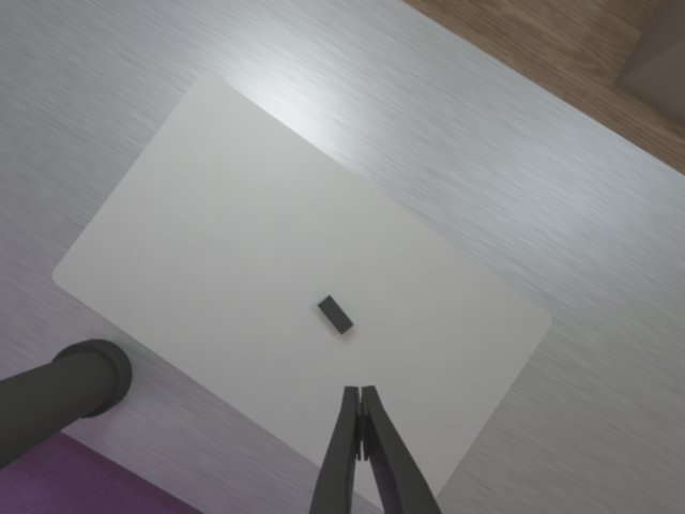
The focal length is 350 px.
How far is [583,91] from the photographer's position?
4.060 feet

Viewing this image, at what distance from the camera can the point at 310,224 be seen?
0.45 metres

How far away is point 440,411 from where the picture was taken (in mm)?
449

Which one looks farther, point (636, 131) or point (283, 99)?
point (636, 131)

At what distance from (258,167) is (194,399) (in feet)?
0.99

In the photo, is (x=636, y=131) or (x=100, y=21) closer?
(x=100, y=21)

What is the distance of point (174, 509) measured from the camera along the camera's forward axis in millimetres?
682

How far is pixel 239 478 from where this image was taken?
1.439ft

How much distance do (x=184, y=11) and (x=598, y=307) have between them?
2.170 feet

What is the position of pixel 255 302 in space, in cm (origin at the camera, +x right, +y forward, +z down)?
(-11.0, 44.3, 5.7)

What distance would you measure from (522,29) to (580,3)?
0.762ft

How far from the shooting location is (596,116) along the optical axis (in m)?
1.24

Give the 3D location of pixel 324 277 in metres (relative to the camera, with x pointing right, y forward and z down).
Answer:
(-0.023, 0.448, 0.027)

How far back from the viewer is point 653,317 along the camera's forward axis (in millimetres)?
465

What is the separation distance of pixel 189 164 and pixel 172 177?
0.03 metres

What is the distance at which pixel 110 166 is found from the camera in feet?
1.45

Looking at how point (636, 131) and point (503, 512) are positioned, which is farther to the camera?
point (636, 131)

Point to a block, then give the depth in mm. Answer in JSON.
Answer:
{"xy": [335, 314], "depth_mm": 433}
